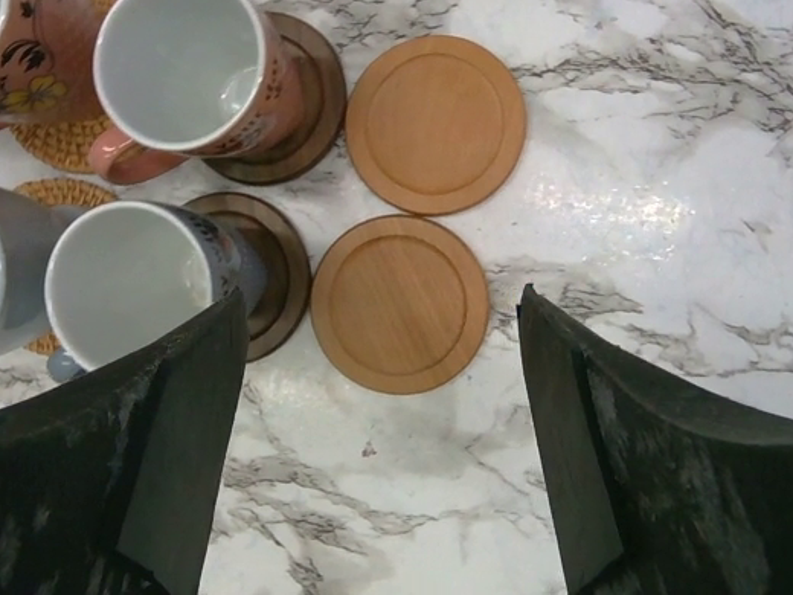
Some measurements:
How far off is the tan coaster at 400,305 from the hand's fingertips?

~15 cm

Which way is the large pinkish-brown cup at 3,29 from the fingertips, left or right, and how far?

left: 14 cm

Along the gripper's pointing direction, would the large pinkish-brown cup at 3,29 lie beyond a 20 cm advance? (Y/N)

N

